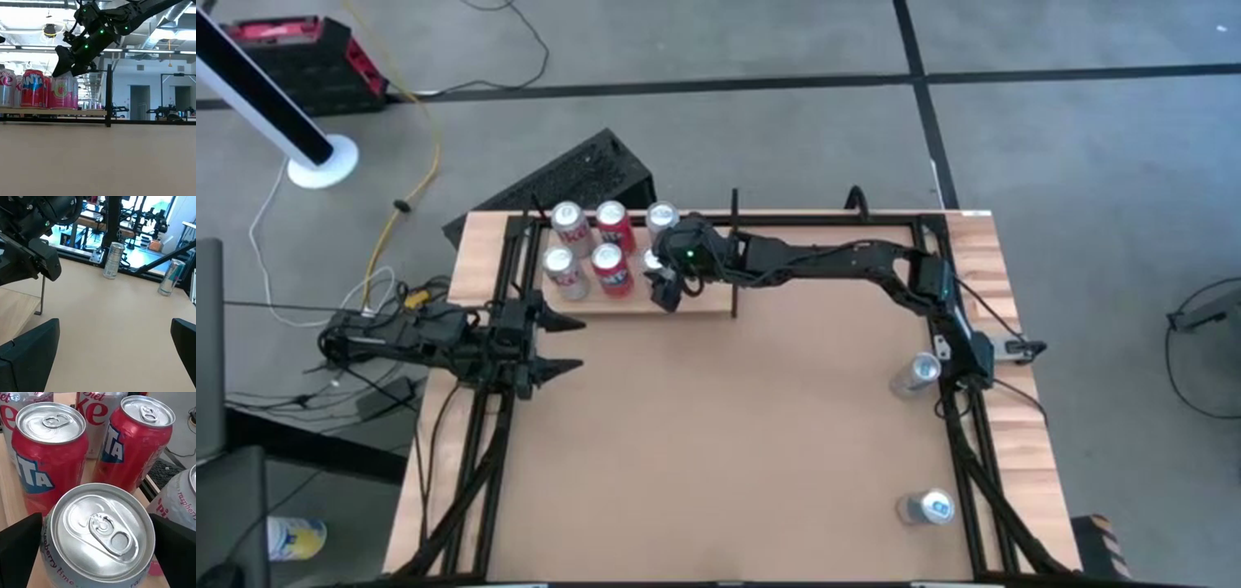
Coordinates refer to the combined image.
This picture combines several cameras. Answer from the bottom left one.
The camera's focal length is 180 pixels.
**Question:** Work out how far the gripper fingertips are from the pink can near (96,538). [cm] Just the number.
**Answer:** 2.5

